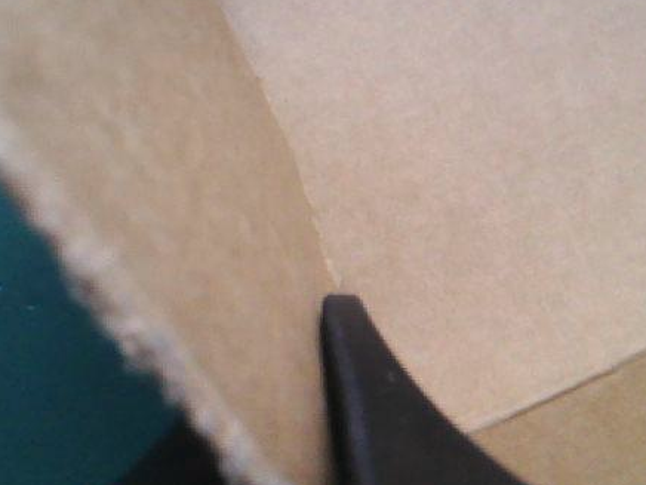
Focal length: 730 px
Can you tell me which is farther away, the surface at (260, 466) or the surface at (9, 322)?
=> The surface at (9, 322)
Depth of the surface at (6, 386) from the viewer?
=> 208 mm
Is the surface at (20, 279) nearer the camera than the surface at (156, 476), or is it the reverse?
=> The surface at (156, 476)
Looking at this photo, what's the depth of the surface at (414, 447)?
=> 78 mm
